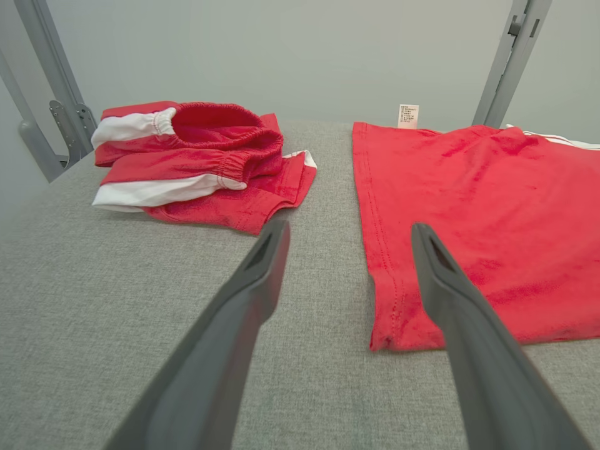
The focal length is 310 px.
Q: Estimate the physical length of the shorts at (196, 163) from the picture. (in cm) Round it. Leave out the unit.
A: 20
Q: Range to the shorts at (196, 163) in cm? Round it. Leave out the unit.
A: 23
